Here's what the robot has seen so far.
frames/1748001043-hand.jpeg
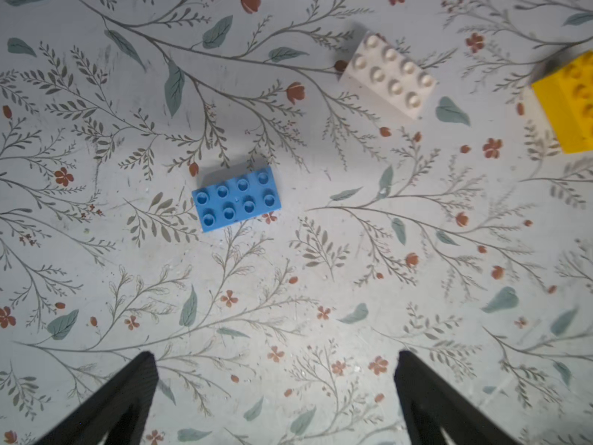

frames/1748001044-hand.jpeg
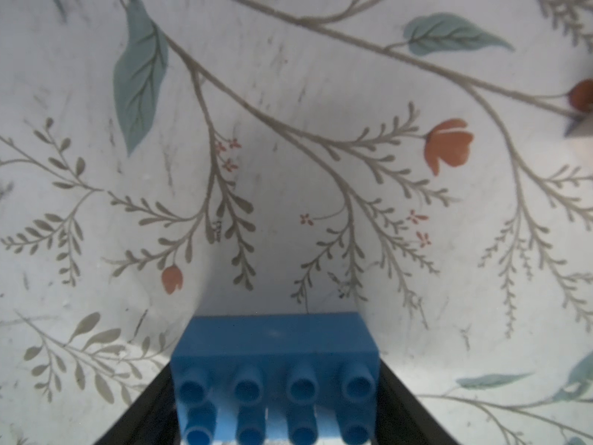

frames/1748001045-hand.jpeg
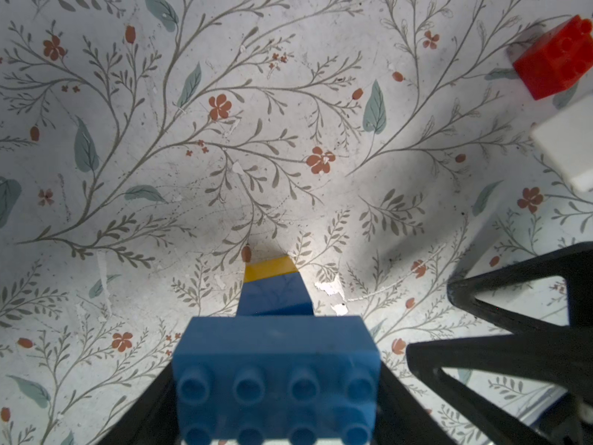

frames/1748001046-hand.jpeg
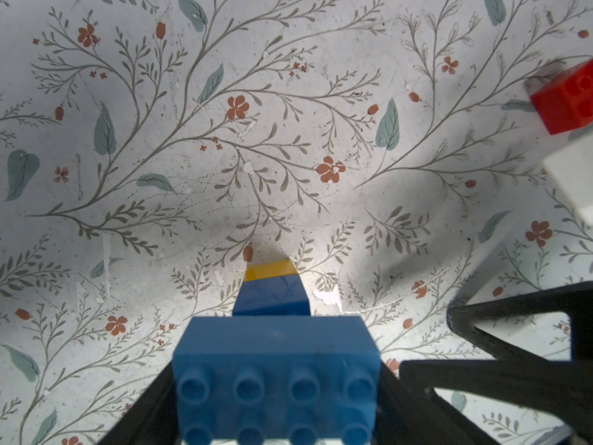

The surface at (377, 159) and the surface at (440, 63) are 78 mm apart.
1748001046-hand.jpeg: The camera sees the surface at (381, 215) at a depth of 187 mm.
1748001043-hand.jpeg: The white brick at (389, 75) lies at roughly 194 mm from the camera.
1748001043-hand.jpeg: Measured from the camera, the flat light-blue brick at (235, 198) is 189 mm away.
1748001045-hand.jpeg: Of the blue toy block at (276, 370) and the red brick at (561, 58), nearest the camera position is the blue toy block.
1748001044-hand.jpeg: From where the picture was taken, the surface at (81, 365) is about 93 mm away.
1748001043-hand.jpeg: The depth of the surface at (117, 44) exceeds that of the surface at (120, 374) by 113 mm.
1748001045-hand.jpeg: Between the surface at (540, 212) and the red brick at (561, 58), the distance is 98 mm.
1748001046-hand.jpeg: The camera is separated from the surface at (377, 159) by 184 mm.
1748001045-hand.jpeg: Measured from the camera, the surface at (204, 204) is 165 mm away.
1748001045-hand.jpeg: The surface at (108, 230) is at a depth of 155 mm.
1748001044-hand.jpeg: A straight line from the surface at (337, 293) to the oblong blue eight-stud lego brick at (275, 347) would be 29 mm long.
